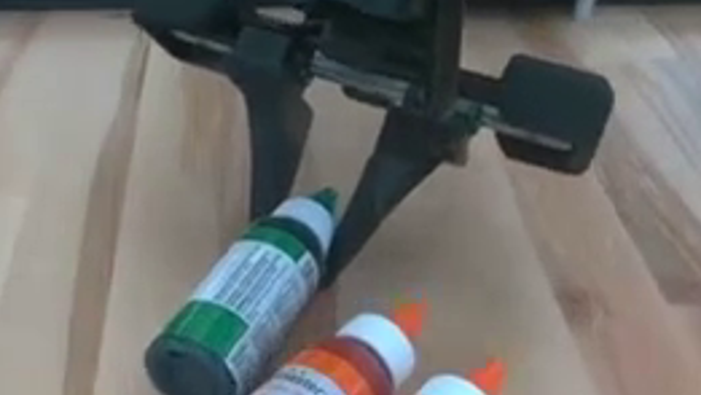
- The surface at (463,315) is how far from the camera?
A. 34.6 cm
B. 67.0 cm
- A
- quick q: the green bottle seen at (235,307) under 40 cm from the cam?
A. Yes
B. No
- A
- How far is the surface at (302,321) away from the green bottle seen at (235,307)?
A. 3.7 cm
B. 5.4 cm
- B
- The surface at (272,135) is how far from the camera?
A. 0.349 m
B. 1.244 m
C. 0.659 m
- A
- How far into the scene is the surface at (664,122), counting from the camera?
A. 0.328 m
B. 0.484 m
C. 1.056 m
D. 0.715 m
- B
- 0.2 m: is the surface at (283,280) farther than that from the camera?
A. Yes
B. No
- A
